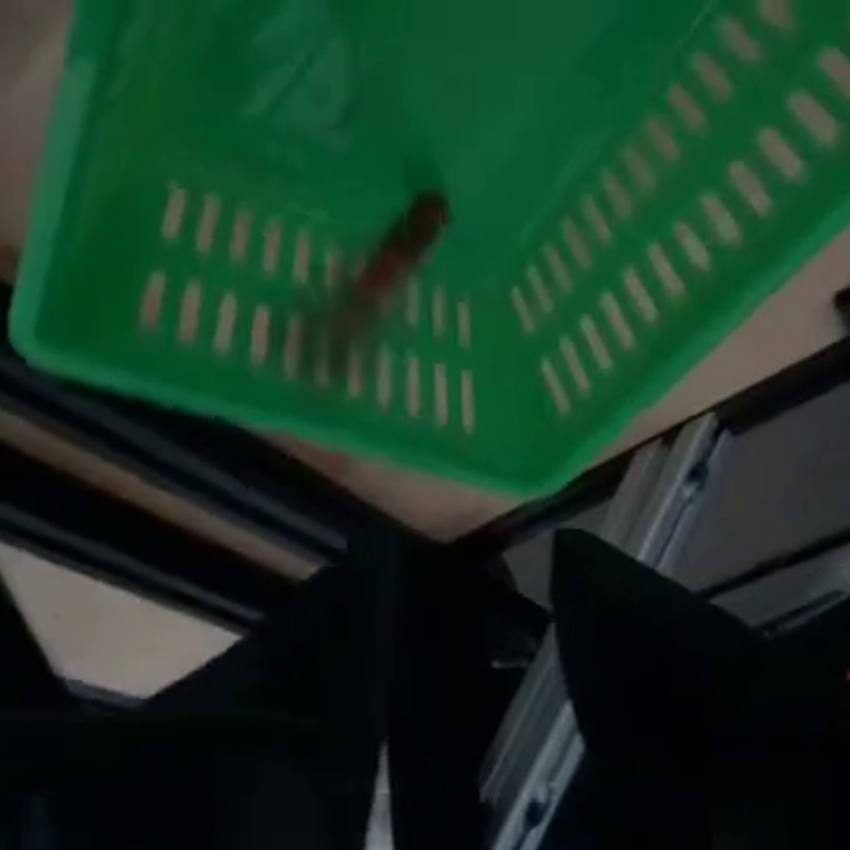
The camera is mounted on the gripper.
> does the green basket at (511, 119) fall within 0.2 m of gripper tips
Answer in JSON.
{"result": true}
